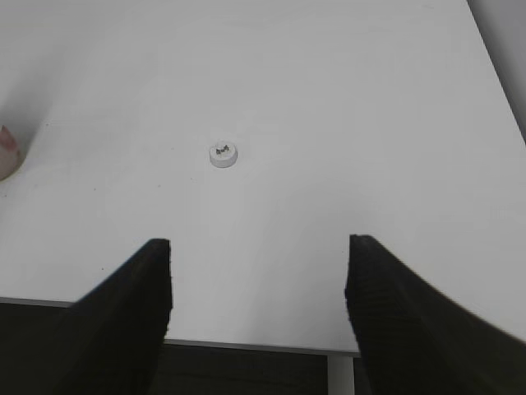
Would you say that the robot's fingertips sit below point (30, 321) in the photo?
no

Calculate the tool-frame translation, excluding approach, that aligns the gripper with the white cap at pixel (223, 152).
3.3 cm to the left, 7.2 cm down

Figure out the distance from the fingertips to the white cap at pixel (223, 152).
30.8 cm

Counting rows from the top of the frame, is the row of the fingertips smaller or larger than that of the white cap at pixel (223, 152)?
larger

